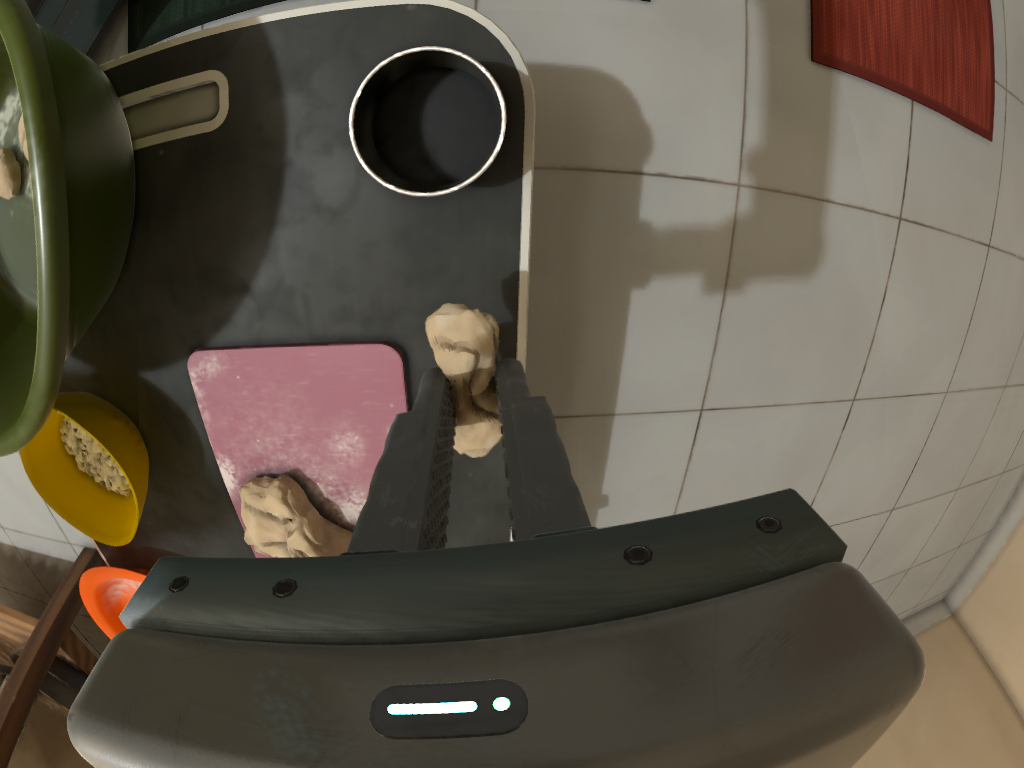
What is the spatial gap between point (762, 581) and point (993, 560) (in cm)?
199.1

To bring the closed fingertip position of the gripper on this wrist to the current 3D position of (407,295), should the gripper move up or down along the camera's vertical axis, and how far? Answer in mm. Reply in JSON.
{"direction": "up", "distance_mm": 49}

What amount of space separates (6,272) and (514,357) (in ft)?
1.23

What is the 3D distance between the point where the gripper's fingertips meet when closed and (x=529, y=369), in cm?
35.7

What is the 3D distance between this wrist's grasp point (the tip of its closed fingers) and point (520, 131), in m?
0.13

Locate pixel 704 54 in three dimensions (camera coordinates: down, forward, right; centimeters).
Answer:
(-35.7, 40.0, 20.9)

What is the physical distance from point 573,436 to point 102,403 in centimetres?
52.1

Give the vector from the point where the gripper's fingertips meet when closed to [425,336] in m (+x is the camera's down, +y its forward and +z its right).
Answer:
(-0.028, 0.048, -0.031)

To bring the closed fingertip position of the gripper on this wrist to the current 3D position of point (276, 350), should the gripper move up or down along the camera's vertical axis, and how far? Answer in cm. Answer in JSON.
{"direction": "up", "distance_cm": 2.1}

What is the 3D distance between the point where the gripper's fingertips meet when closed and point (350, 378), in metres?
0.09

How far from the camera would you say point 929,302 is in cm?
56.5

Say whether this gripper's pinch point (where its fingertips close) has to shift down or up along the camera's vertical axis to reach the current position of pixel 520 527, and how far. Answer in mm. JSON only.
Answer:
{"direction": "down", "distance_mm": 28}

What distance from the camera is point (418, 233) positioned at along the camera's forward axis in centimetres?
22.9

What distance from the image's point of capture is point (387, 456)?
5.20 inches

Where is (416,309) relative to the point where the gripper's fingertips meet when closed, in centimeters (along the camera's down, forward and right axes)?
(-4.2, 4.0, -3.5)

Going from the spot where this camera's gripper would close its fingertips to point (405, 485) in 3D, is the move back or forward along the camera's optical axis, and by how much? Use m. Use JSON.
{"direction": "back", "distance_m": 0.092}

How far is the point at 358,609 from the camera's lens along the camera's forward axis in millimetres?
64

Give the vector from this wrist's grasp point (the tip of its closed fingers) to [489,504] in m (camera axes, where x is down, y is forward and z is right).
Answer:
(0.080, 0.108, 0.001)

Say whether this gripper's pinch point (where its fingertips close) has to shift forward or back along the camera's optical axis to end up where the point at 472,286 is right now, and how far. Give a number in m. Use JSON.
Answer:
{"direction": "forward", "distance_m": 0.037}

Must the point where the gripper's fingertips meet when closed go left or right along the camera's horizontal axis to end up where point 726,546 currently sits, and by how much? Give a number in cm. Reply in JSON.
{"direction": "right", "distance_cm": 5.0}
